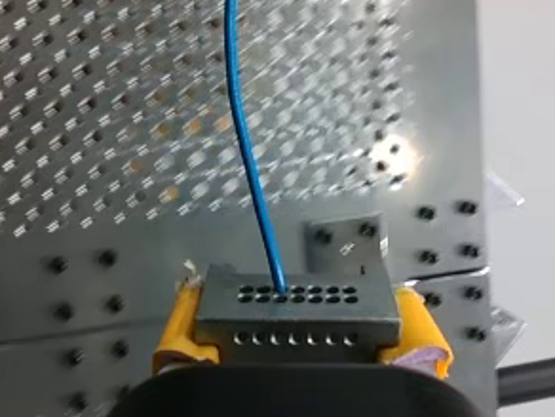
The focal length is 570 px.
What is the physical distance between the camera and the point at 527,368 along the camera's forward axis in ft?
1.47

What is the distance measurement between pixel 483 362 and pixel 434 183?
0.440 ft

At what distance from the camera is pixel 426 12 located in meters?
0.37

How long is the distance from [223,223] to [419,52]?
0.17 m

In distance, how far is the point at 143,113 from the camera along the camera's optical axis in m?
0.36

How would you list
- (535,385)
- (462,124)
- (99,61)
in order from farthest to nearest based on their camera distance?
(535,385), (462,124), (99,61)

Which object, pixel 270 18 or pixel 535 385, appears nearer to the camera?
pixel 270 18

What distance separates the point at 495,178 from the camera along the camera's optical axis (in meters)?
0.40

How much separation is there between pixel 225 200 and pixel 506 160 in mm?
195

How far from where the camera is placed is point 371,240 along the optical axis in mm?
377

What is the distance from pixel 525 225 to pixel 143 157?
264 mm

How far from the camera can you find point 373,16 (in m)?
0.37

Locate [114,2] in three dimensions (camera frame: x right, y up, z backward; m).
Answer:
(-0.097, 0.123, -0.349)

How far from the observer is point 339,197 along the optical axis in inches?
14.88

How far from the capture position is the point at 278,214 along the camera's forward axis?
37.5 centimetres

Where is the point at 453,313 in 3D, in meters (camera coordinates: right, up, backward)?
(0.123, -0.073, -0.396)

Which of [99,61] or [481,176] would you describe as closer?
[99,61]

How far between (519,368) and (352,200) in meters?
0.21

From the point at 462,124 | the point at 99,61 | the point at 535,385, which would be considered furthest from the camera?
the point at 535,385

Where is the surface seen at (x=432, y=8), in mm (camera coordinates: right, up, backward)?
(100, 128, -369)

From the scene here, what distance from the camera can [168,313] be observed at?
375mm

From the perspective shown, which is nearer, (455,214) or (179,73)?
(179,73)

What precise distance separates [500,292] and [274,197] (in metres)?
0.18
